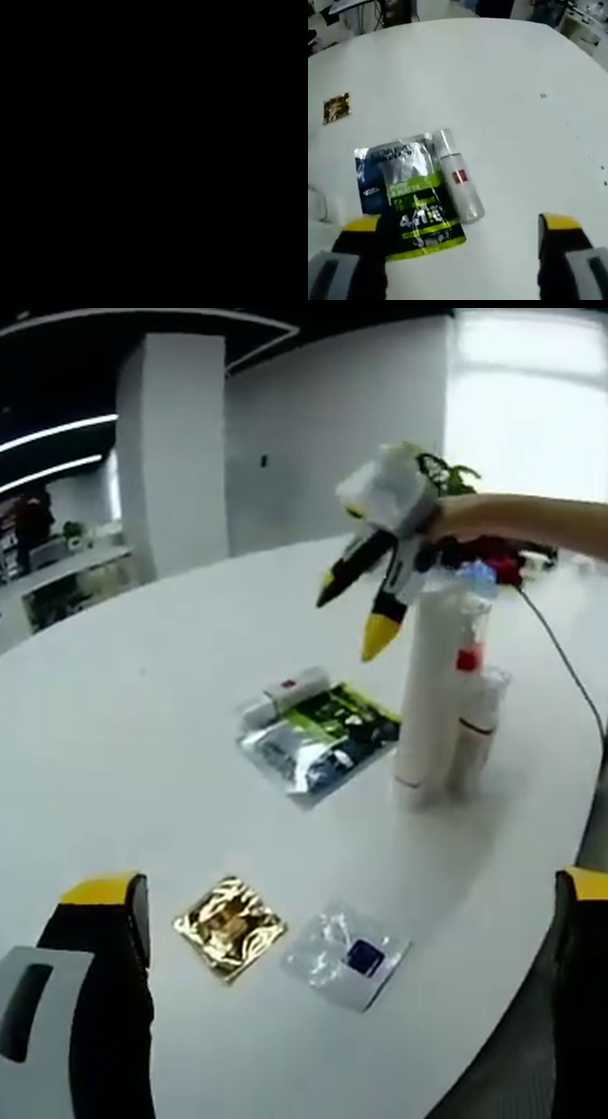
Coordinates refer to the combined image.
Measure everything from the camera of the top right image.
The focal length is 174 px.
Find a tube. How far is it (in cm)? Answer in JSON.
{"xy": [460, 186], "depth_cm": 18.9}
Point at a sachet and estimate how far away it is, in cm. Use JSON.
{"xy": [406, 197], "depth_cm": 19.8}
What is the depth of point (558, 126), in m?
0.297
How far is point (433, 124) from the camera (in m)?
0.265
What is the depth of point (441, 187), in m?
0.211
